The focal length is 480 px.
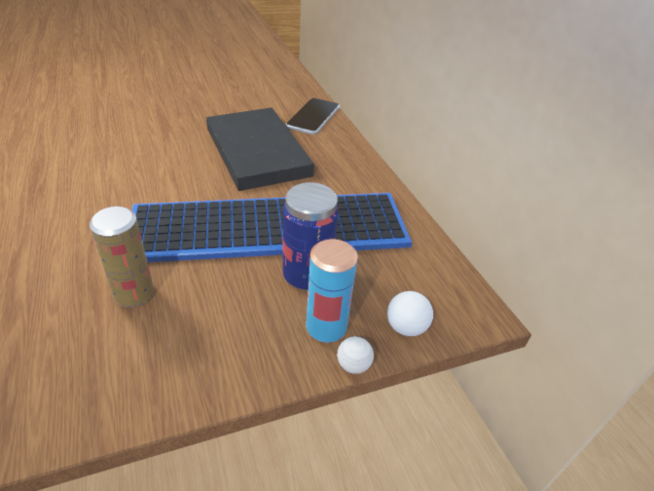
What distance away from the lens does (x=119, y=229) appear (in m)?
0.548

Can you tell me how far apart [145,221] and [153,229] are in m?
0.028

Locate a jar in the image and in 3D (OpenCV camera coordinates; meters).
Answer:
[306, 228], at (-0.026, -0.021, 0.599)

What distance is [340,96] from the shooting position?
1.958 metres

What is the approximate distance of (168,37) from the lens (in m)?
1.381

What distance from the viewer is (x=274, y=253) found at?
2.374 ft

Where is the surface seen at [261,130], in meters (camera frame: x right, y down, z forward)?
(-0.131, -0.228, 0.952)

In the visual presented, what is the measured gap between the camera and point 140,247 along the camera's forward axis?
0.589 meters

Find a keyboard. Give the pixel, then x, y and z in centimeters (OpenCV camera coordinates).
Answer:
(258, 227), at (-10.7, -2.8, 74.7)

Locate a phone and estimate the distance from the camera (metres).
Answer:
[312,116], 1.051 metres

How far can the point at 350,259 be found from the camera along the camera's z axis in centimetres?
53.6

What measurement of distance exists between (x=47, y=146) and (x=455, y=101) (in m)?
0.957

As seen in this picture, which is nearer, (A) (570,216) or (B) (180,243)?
(B) (180,243)

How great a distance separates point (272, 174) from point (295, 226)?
10.73 inches

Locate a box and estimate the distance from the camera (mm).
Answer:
(258,148), 900 mm

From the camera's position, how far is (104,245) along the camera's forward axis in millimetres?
554

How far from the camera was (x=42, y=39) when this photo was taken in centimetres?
131.9

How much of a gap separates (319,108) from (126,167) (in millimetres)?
439

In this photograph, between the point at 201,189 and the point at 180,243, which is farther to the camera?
the point at 201,189

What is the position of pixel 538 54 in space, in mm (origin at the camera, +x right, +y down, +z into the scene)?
(418, -379, 985)

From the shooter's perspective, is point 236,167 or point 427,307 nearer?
point 427,307
